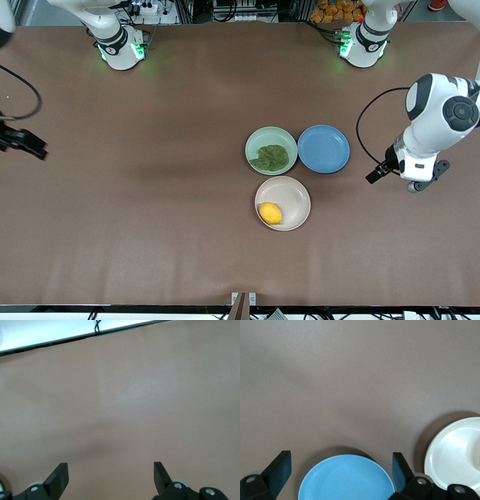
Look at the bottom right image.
Input: The beige-white plate seen at [458, 451] — depth, in centimetres? Roughly is fine.
Output: 36 cm
Input: How far must the fingertips go to be at the blue plate seen at [347, 482], in centimetres? Roughly is fine.
Output: 23 cm
Input: In the photo, does the beige-white plate seen at [458, 451] appear to the left of the hand? Answer yes or no.
Output: No
